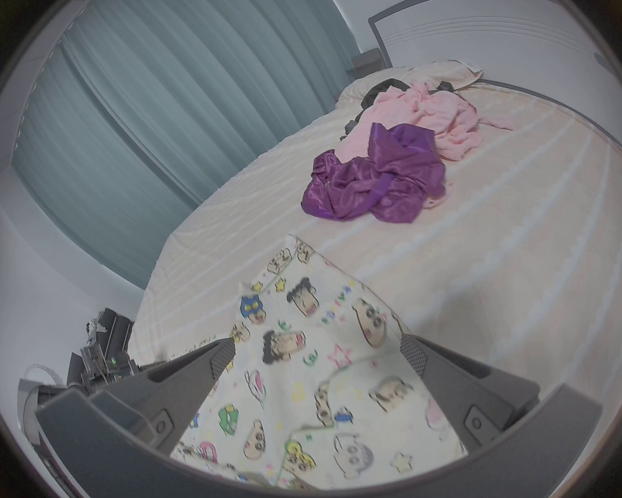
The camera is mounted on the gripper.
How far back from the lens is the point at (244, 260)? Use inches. 14.9 inches
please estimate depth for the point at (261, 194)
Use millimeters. 553 millimeters
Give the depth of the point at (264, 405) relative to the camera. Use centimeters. 16.7 centimeters
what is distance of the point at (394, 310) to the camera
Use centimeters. 17.5 centimeters
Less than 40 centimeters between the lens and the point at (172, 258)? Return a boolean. false
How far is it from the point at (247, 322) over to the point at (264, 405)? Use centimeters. 11.7 centimeters
